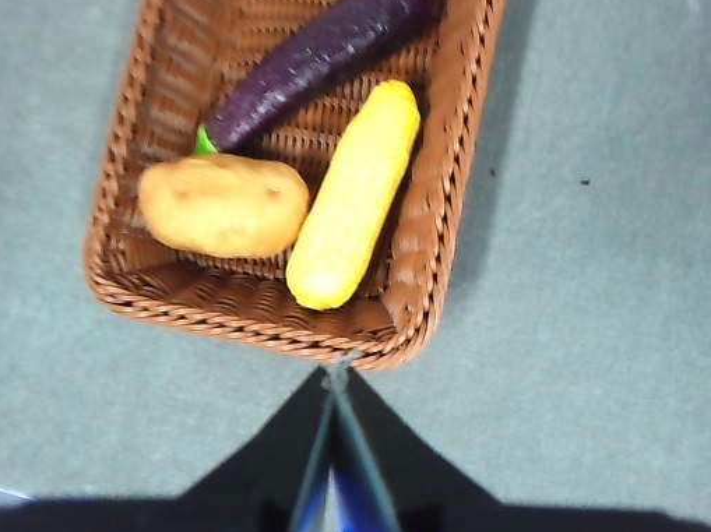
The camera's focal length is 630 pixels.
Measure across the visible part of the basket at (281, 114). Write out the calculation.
True span ≈ 19.1 cm
Edge pixels: (121, 82), (472, 153)
Span in pixels = √((472 − 121)² + (153 − 82)²) = 358 px
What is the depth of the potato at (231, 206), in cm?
33.4
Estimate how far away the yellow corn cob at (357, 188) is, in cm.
34.7
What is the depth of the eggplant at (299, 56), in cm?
34.0
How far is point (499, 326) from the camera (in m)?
0.370
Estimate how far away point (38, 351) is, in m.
0.405
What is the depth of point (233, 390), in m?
0.387
